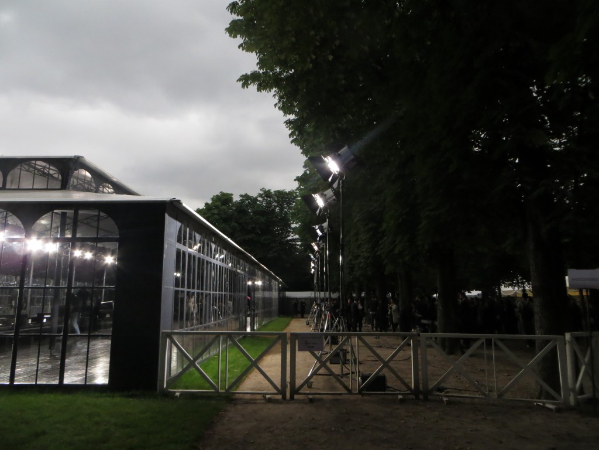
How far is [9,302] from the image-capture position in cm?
907

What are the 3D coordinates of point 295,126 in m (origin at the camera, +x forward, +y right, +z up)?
(15.14, -0.12, 3.13)

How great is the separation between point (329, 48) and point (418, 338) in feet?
22.2

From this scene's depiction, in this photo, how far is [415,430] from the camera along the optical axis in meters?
6.42

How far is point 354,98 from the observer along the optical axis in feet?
40.4

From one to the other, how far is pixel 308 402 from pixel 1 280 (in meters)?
6.23

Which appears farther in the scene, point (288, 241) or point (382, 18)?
point (288, 241)

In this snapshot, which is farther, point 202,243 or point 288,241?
point 288,241

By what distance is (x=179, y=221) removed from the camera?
1057 cm

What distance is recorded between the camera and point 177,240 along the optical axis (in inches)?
411

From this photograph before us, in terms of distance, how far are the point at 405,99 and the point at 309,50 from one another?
3525 millimetres

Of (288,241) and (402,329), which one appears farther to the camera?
(288,241)

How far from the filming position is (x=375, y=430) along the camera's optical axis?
639cm

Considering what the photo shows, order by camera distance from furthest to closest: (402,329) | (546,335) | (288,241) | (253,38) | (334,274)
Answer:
(288,241) > (334,274) > (402,329) > (253,38) > (546,335)

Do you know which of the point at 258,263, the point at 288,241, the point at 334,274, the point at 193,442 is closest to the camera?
the point at 193,442

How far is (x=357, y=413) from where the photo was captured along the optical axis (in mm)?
7266

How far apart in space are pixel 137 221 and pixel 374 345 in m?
11.1

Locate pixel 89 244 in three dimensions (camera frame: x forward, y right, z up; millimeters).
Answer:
(9180, -4047, -377)

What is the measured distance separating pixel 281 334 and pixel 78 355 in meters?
3.75

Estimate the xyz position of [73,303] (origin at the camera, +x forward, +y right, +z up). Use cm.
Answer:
(896, -424, -148)

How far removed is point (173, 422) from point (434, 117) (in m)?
5.96

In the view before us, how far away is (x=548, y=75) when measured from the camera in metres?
5.31

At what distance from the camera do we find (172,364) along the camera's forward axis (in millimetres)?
9359
